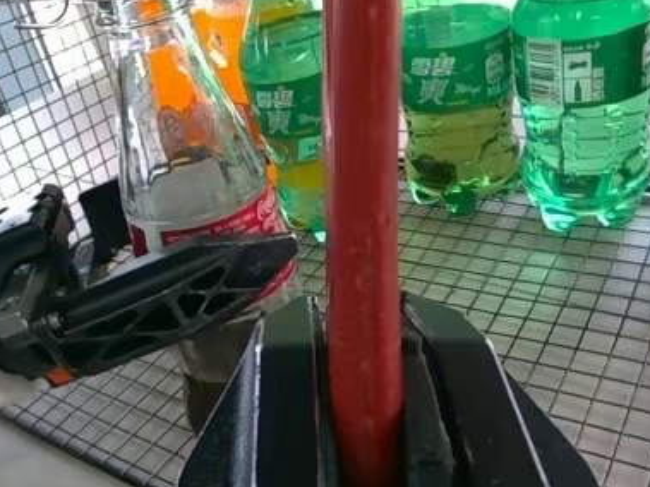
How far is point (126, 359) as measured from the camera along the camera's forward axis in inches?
8.13

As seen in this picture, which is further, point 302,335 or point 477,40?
point 477,40

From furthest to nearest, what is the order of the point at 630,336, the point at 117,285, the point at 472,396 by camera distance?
the point at 630,336
the point at 117,285
the point at 472,396

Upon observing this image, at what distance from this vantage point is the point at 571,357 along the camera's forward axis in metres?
0.274

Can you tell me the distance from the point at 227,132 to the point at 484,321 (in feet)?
0.501

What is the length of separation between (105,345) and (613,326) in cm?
20.2

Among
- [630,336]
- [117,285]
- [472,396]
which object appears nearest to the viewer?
[472,396]

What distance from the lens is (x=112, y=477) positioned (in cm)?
26.8

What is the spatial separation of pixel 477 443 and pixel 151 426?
0.805 feet

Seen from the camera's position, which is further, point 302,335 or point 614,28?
point 614,28

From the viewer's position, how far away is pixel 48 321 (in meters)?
0.194

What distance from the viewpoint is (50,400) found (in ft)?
1.016

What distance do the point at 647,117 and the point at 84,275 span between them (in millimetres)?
249

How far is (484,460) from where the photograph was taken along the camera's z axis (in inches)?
2.40

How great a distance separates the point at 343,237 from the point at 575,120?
10.71 inches

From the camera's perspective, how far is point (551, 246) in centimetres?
33.8

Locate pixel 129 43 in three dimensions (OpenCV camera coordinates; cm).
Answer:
(-5.6, -5.7, 19.2)

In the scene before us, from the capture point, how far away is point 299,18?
332mm

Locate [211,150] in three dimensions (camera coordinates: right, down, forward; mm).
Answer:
(-34, -28, 205)

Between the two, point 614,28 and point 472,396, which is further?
point 614,28

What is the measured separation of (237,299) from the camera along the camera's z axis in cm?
20.6

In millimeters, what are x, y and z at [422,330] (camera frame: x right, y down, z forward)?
(11, 10, 79)
